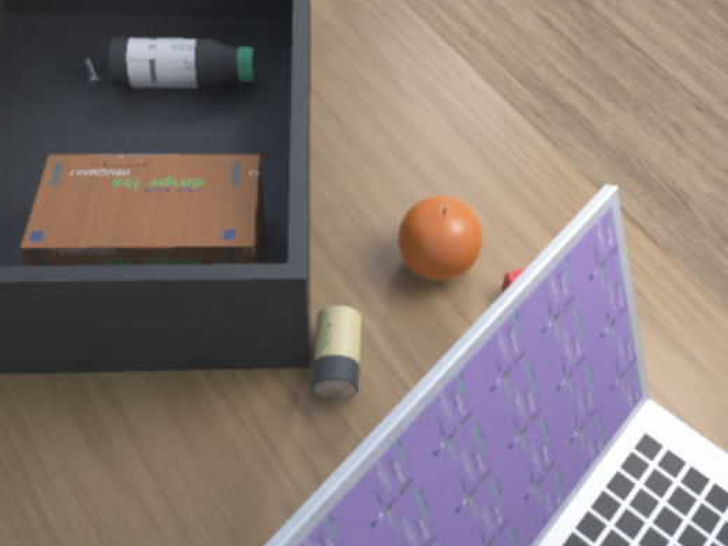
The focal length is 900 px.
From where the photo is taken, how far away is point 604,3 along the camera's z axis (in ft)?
7.830

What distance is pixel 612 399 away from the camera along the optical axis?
2.015 ft

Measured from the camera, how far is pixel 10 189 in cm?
76.0

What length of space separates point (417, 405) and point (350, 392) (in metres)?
0.198

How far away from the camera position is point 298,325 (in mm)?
627

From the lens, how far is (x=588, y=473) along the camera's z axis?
61.9cm

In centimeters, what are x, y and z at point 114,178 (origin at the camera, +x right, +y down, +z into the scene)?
(-18.6, -7.1, 68.4)

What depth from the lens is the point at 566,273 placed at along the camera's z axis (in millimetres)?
527

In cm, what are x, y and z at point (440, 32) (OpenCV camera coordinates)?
(19.5, -61.5, 229.6)

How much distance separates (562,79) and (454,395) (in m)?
1.875

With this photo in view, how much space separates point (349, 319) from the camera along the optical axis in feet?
2.186

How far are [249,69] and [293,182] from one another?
0.228 m

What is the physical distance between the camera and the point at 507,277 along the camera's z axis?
70.2cm
